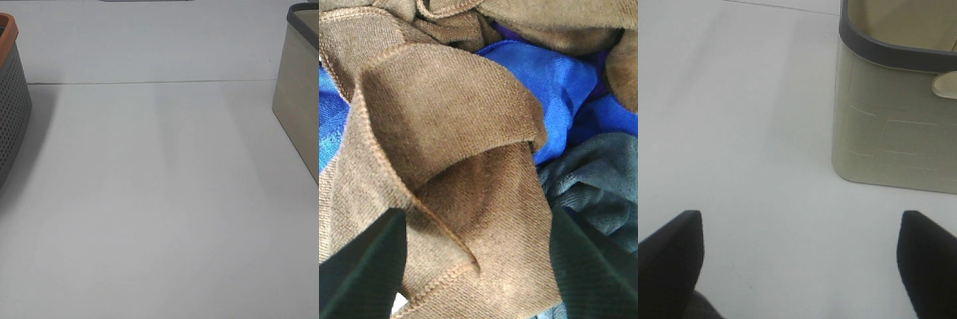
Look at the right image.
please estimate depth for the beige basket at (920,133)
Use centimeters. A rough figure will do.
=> 33
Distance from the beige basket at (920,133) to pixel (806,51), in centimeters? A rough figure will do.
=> 34
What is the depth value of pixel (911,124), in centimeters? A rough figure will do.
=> 32
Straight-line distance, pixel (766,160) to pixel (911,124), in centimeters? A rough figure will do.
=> 20
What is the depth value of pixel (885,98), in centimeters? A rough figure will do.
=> 29
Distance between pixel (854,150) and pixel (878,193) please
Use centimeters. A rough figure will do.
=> 8
